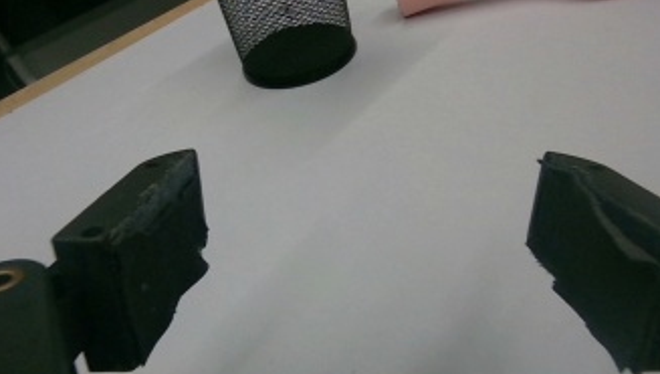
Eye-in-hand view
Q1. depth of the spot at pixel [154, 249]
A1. I'd say 81 millimetres.

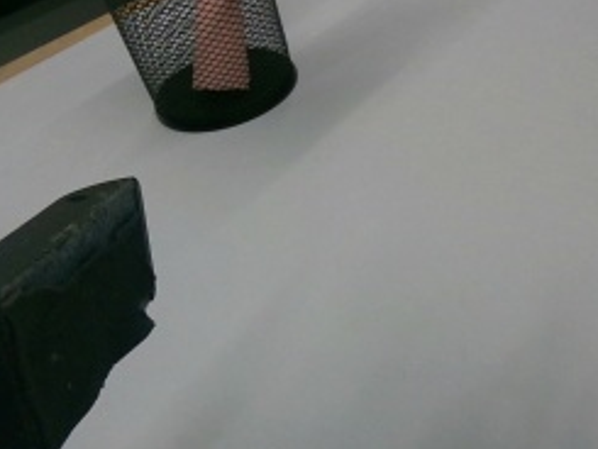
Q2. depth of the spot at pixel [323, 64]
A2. I'd say 314 millimetres.

